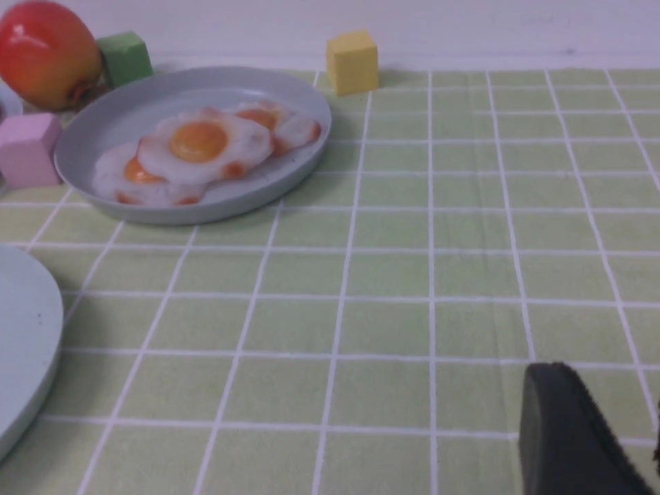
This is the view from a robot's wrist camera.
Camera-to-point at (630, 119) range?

17.5in.

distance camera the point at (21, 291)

13.6in.

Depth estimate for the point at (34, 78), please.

18.6in.

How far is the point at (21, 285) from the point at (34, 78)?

7.8in.

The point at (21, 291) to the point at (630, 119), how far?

16.2in.

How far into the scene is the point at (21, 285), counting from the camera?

13.6in.

